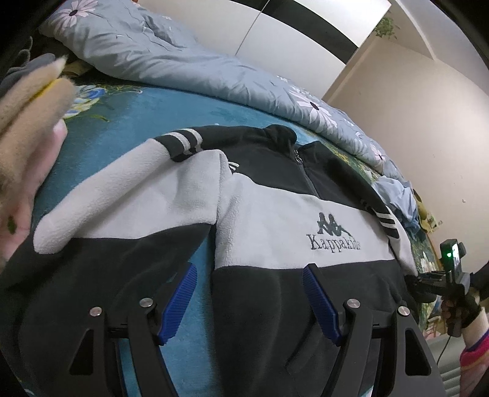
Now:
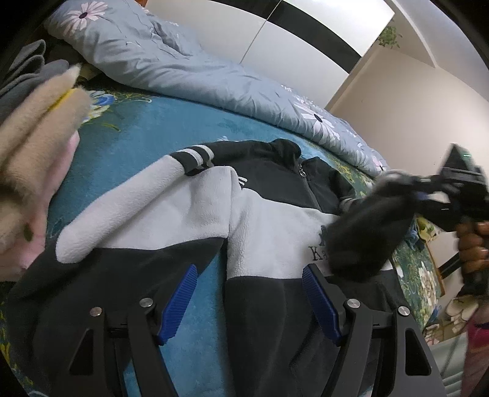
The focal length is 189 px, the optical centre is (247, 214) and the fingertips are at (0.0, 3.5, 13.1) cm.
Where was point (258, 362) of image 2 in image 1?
[249, 362]
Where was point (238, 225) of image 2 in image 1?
[227, 211]
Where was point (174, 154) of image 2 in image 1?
[159, 137]
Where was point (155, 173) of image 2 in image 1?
[137, 157]
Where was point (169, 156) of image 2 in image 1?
[153, 139]
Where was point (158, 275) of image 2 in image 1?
[140, 265]
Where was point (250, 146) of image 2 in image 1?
[243, 132]
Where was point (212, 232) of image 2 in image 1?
[198, 218]
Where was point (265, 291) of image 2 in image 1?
[257, 283]
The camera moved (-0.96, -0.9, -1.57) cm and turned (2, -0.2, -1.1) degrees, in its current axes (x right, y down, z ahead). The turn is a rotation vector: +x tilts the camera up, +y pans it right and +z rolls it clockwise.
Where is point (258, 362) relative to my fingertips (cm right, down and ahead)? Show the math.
Same point in image 1: (249, 362)
Lens distortion: too large to triangulate
Estimated depth ≈ 13.2 cm
Right of the camera ≈ 1.0 cm
Down from the camera ≈ 13.4 cm
Offset = (right, down, depth) − fingertips = (1.0, 13.4, 13.2) − (0.0, 3.5, 13.1) = (1.0, 9.9, 0.1) cm
If I closed now, would that point be between the fingertips? no
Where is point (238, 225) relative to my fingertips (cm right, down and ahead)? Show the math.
Same point in image 1: (227, 211)
Lens distortion: small
Corrected for the turn = (227, 211) rotated by (-2, 0.2, 1.1) degrees = (228, 217)
Shift in x = 228 − 238 = -10 px
Pixels from centre = 228 − 247 = -19 px
Depth = (focal length × move right − pixels from centre × move ahead) ÷ shift = (189 × (-0.96) − (-19) × (-1.57)) ÷ (-10) = (-181.44 − 29.83) ÷ (-10) = -211.27 ÷ (-10) = 21.1 cm
Right of the camera = (x − centre x) × depth ÷ focal length = (238 − 247) × 21.1 ÷ 189 = -1.0 cm
Down from the camera = (y − centre y) × depth ÷ focal length = (225 − 214) × 21.1 ÷ 189 = 1.2 cm
Offset = (right, down, depth) − fingertips = (-1.0, 1.2, 21.1) − (0.0, 3.5, 13.1) = (-1.0, -2.3, 8.0) cm
If I closed now, would that point be between the fingertips? no
